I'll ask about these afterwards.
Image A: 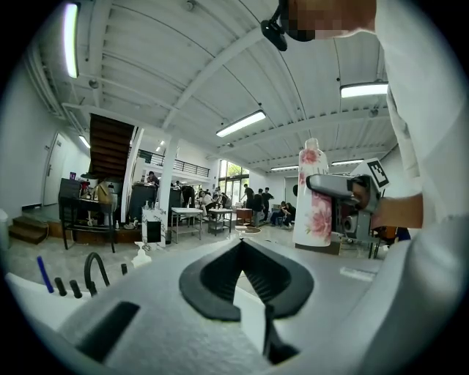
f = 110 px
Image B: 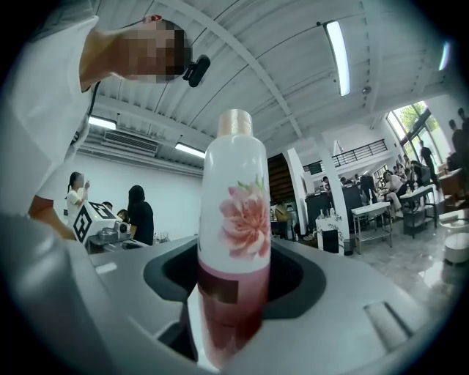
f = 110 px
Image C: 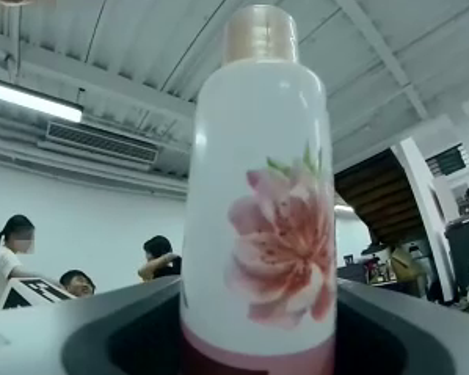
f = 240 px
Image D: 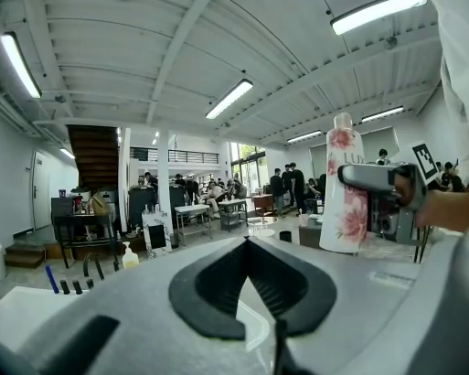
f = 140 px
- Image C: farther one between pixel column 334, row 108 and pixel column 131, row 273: Pixel column 131, row 273
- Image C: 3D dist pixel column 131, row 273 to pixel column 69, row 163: 1.56m
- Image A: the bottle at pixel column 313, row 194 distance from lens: 0.15m
